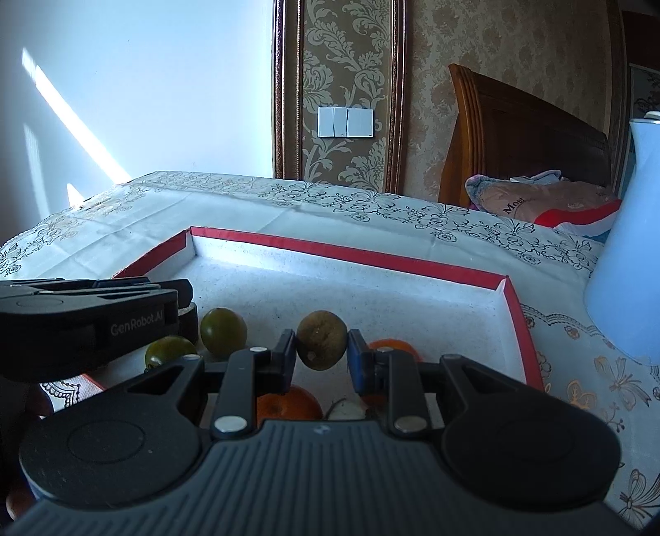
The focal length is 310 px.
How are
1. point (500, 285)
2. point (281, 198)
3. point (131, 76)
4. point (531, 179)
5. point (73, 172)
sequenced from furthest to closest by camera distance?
point (531, 179)
point (73, 172)
point (131, 76)
point (281, 198)
point (500, 285)

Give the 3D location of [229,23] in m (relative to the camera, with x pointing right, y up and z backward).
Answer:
(-0.251, 0.651, -0.621)

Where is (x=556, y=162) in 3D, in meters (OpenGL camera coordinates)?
(1.162, 0.492, -1.132)

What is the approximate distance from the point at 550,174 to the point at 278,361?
1.514m

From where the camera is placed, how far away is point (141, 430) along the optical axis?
4.8cm

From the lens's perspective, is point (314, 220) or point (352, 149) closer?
point (314, 220)

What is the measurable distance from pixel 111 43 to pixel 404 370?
101.2 centimetres

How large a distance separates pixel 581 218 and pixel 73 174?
170.8 centimetres

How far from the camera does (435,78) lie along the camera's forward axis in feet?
2.915

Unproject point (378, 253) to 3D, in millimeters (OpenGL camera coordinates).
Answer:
(49, 7, -261)

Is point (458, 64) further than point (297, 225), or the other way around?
point (458, 64)

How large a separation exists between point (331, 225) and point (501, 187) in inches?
30.33

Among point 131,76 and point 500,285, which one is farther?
point 131,76

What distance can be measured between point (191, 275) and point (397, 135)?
2.721 ft

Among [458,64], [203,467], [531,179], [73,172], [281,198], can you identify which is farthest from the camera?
[531,179]

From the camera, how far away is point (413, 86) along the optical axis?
2.888ft

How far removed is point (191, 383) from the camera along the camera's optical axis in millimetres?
72

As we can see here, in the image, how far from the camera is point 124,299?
9.1 centimetres

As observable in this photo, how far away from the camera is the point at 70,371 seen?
2.46 inches

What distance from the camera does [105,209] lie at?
46.3 centimetres

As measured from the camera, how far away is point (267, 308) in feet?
0.800

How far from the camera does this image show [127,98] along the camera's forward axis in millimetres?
646

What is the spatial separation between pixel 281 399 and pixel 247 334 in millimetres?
91
